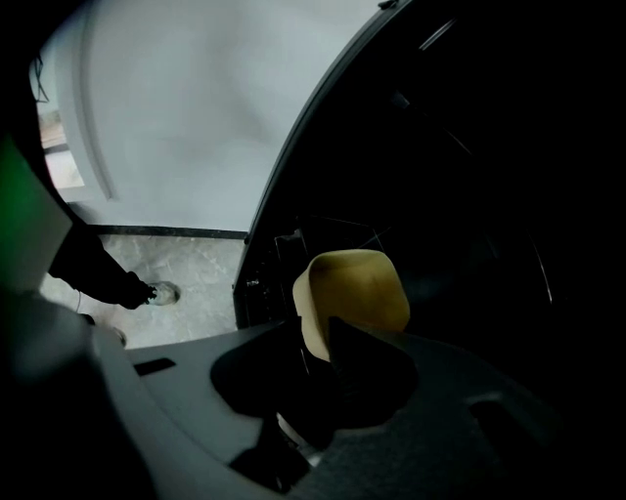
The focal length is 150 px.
Range to the spot at pixel 191,285?
Answer: 0.582m.
Please tell me the depth of the spot at pixel 251,285 as seen from the camera.
Answer: 0.584m.
In terms of distance to the camera, which is greater: the spot at pixel 275,150 or the spot at pixel 199,273?
Answer: The spot at pixel 199,273.
Is the spot at pixel 205,183 less than 0.2m away from where the picture was taken?
Answer: No.
Can you measure the spot at pixel 275,150 to the spot at pixel 251,285?
Answer: 0.530m.
Tell me how far into the scene the spot at pixel 224,312 sits, measured from the camera.
Answer: 0.610m.
the depth at the spot at pixel 201,313?
Answer: 0.549m.
